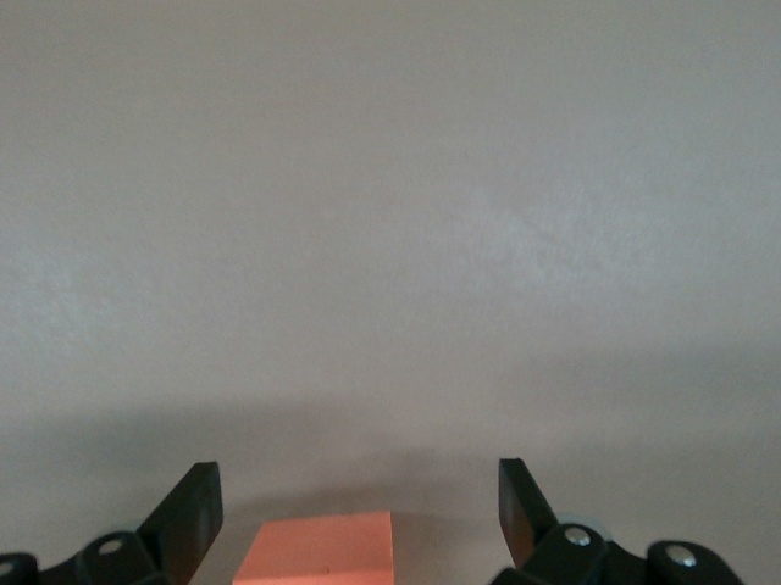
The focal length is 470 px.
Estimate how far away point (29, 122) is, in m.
0.243
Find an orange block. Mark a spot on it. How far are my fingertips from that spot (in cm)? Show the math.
Where the fingertips would meet: pixel (362, 466), depth ≈ 16.4 cm
Orange block: pixel (319, 547), depth ≈ 19.5 cm
Forward = object depth - fingertip depth = 19.5 - 16.4 = 3.1 cm
Right of the fingertips ≈ -2.0 cm
Down from the fingertips ≈ 4.6 cm
Straight-line distance = √(forward² + right² + down²) = √(3.1² + (-2.0)² + 4.6²) = 5.9 cm
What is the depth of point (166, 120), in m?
0.246
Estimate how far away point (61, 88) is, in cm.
24.6
